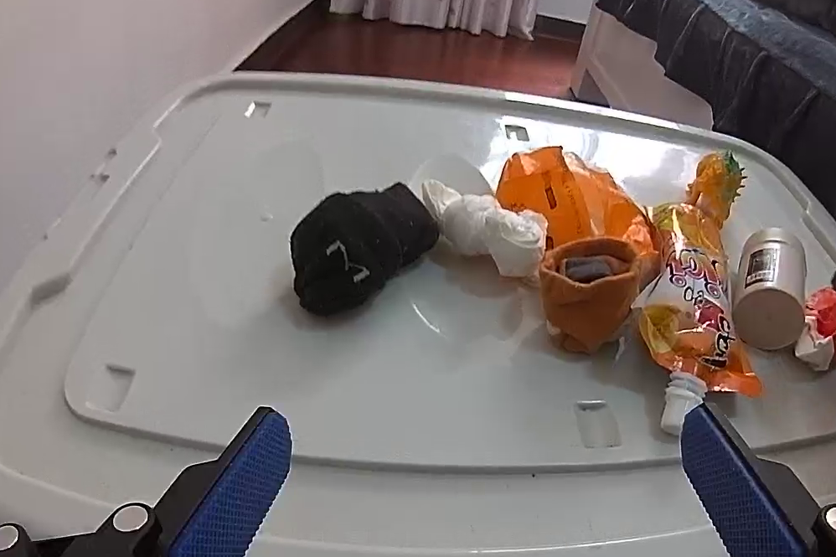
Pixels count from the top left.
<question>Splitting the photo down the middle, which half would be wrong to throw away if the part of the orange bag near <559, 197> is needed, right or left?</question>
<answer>right</answer>
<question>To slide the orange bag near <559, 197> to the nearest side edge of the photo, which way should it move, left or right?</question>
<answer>right</answer>
